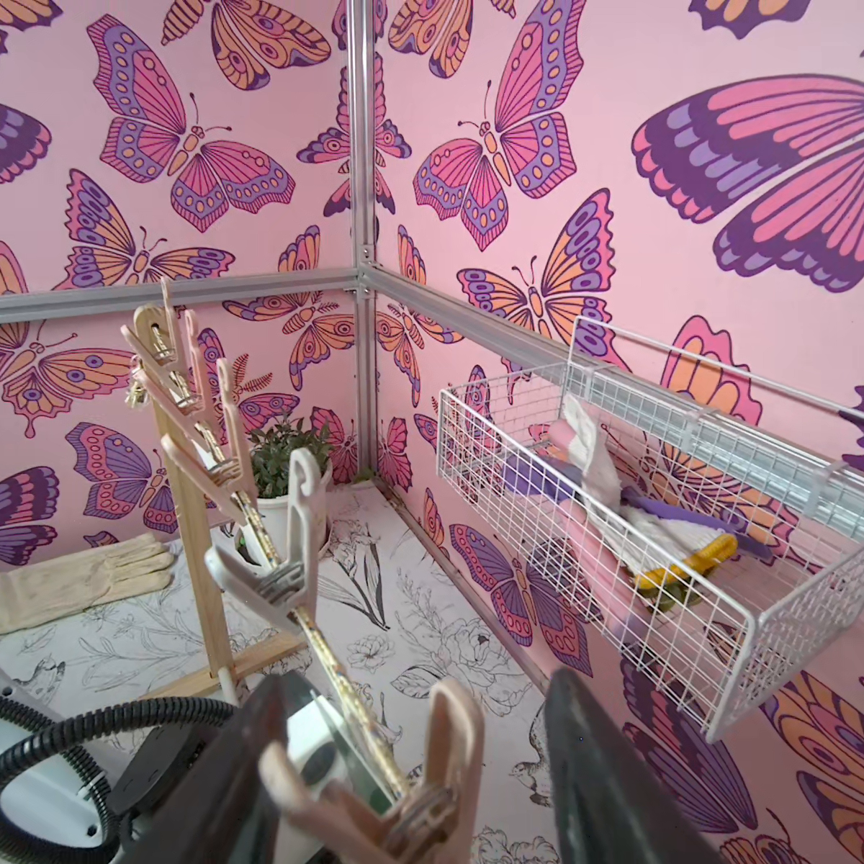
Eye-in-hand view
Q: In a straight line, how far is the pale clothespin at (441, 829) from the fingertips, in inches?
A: 0.9 in.
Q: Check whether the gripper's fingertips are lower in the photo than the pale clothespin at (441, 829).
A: No.
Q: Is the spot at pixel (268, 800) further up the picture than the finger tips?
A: No.
